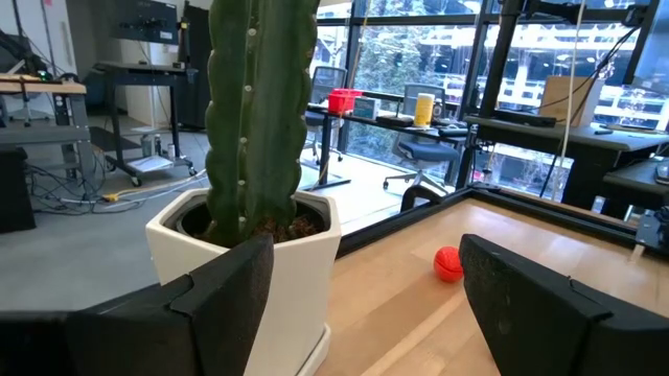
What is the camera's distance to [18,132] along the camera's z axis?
2.168 metres

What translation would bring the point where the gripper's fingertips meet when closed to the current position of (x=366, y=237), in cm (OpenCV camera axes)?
(3.3, 5.1, 40.5)

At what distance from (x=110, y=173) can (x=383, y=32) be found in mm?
3144

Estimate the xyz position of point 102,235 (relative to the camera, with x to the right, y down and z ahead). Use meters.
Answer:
(-1.424, 0.269, 2.033)

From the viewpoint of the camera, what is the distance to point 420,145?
8.719ft

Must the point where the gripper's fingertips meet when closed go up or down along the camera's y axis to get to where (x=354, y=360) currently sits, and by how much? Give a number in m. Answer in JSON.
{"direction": "down", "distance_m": 0.133}

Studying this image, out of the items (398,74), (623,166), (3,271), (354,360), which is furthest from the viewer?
(398,74)

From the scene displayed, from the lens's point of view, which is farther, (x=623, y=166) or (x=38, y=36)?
(x=38, y=36)

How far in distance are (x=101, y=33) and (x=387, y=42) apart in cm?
335.5

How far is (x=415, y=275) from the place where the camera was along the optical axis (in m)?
0.446

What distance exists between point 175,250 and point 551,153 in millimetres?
1007

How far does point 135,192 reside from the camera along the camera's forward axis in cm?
268.7

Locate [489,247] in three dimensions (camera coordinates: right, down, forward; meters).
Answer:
(0.042, 0.015, 0.093)

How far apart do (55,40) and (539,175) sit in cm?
510.4

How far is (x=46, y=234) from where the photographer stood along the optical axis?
1973 millimetres

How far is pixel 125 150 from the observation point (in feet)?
11.100

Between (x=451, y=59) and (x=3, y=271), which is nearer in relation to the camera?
(x=3, y=271)

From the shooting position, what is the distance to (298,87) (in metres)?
0.215

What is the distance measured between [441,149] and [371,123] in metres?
0.782

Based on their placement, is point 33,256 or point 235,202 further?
point 33,256

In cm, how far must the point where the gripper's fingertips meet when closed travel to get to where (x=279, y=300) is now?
13.4

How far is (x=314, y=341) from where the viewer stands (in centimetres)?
27.3

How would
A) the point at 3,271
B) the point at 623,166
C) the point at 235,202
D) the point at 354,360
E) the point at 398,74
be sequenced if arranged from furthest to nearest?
the point at 398,74 > the point at 3,271 > the point at 623,166 > the point at 354,360 > the point at 235,202

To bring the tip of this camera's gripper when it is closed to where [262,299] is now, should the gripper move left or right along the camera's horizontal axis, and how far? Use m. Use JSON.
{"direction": "left", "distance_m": 0.031}

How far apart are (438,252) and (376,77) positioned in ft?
12.486

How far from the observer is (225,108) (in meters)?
0.204

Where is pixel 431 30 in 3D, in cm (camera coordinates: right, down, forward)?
(97.5, -167.5, 350.8)
